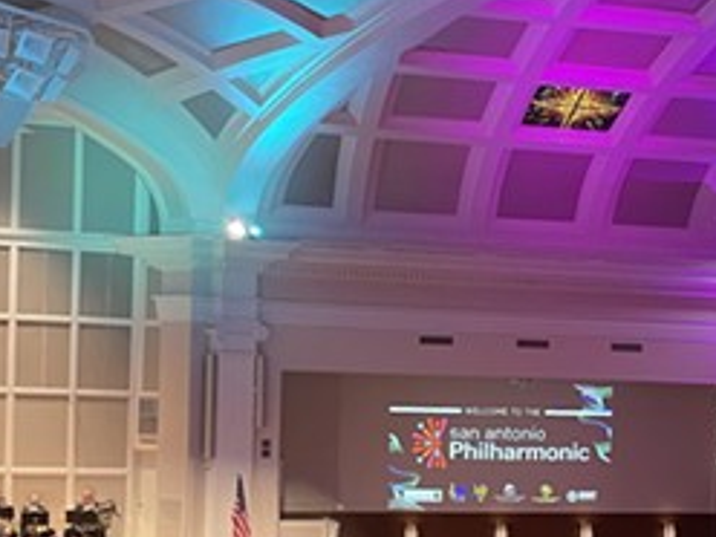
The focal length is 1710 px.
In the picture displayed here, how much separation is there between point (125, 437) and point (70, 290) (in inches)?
89.5

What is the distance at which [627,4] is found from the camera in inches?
866

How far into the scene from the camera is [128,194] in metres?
25.5

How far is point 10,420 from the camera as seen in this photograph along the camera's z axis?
81.1 feet

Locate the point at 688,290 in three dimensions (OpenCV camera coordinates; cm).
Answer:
(530, 36, 2710)

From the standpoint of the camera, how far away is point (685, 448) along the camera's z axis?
1144 inches

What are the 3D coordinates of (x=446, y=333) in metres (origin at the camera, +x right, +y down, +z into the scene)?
(1.36, 1.00, 26.40)

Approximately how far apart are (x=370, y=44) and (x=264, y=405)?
6.67 metres

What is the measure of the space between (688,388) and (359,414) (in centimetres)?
578

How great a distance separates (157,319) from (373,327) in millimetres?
3204

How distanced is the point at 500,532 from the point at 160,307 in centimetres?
733

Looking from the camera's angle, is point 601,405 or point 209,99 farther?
point 601,405

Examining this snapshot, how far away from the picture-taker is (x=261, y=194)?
2464cm

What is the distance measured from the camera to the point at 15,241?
24785 millimetres

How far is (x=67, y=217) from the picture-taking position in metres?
25.2

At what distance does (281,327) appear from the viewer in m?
25.6

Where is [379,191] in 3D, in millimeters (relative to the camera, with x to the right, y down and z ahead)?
(330, -1151, 25809)

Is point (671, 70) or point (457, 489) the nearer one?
point (671, 70)

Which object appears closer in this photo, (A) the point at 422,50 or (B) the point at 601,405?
(A) the point at 422,50

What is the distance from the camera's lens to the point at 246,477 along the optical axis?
81.6ft

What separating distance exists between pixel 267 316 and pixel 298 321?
510mm
